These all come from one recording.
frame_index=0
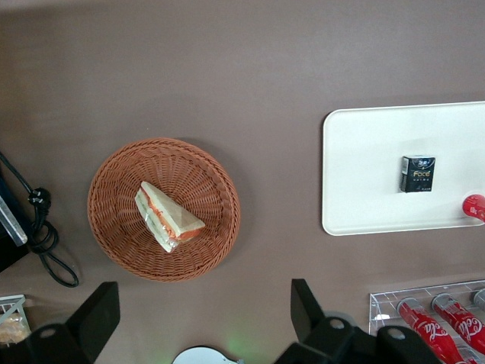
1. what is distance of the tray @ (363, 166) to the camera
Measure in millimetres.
Around 606 mm.
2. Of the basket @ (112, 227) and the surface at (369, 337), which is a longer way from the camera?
The basket @ (112, 227).
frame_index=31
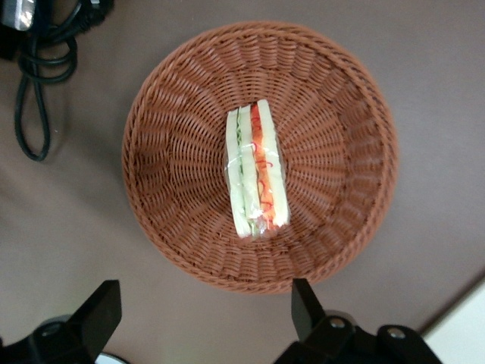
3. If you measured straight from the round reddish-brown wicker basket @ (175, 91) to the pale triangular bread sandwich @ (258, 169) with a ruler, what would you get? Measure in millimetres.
Around 136 mm.
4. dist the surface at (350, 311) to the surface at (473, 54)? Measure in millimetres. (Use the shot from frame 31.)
Around 341 mm.
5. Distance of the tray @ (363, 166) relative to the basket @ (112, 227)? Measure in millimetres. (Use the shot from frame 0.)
Around 528 mm.
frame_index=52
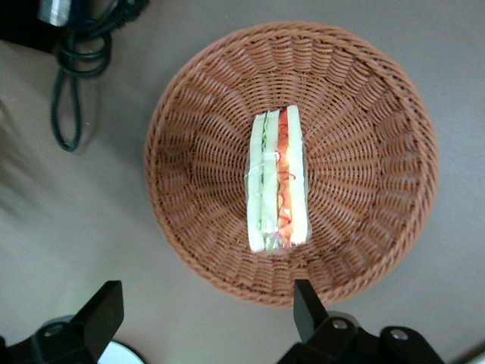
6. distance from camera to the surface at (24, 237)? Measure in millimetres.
Around 450 mm.
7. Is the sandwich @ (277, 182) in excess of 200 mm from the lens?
Yep.
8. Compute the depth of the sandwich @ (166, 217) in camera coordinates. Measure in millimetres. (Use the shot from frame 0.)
Around 518 mm.
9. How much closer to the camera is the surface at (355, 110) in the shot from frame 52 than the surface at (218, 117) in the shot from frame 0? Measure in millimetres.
272 mm.
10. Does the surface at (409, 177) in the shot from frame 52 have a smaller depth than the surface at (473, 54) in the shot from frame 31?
Yep.
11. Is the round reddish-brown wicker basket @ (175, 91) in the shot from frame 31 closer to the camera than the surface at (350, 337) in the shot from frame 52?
Nope.
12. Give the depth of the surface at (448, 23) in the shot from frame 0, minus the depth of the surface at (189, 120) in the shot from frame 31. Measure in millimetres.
198 mm.
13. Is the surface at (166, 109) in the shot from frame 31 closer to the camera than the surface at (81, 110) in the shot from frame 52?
Yep.
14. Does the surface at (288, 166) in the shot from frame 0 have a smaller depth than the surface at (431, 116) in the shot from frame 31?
Nope.
